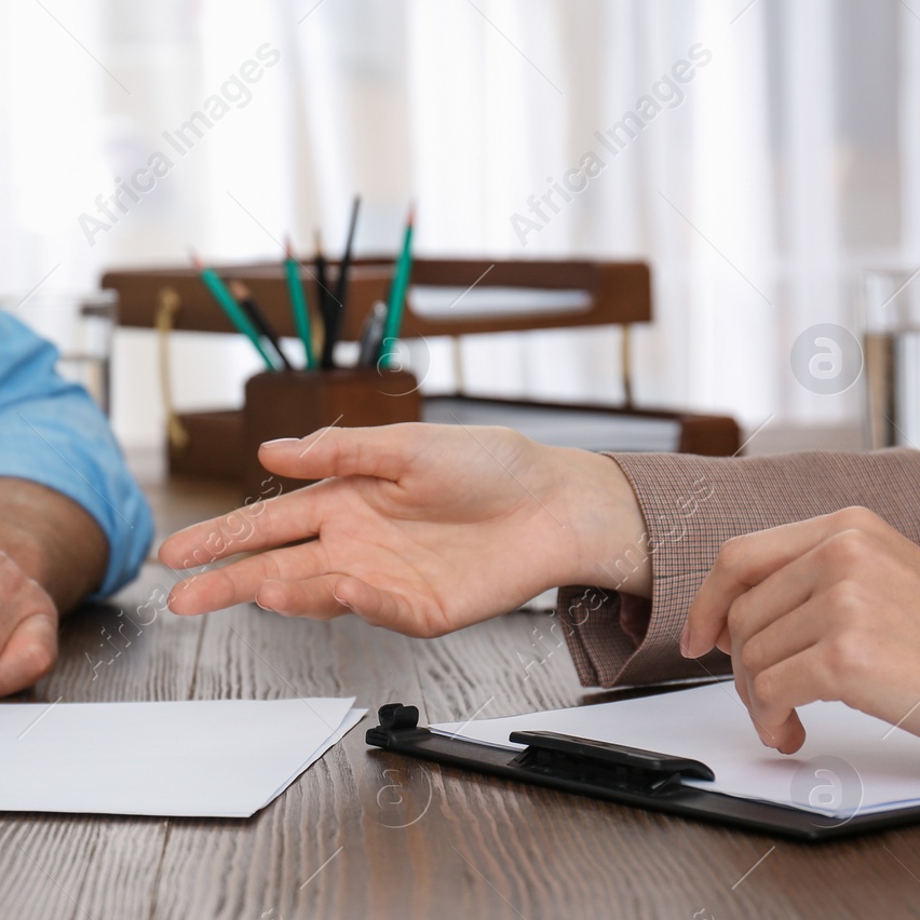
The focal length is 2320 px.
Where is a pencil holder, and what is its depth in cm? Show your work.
Position in the image: (320, 409)
Opposite edges: (244, 435), (417, 377)
Span in the image = sqrt((417 - 244)^2 + (435 - 377)^2) = 182 px
Physical span: about 9.5 cm
Depth = focal length * physical span / span in the image = 2320 * 9.5 / 182 = 121.1 cm
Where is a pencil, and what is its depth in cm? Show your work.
Position in the image: (342, 280)
Opposite edges: (330, 346), (356, 195)
Span in the image = sqrt((356 - 330)^2 + (346 - 195)^2) = 153 px
Physical span: about 8.4 cm
Depth = focal length * physical span / span in the image = 2320 * 8.4 / 153 = 127.4 cm
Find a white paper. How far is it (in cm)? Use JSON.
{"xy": [41, 762], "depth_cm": 81.5}
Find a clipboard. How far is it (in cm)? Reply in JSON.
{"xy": [651, 781], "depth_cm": 76.1}
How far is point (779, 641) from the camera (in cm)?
77.2
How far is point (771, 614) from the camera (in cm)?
78.1
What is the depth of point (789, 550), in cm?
78.4
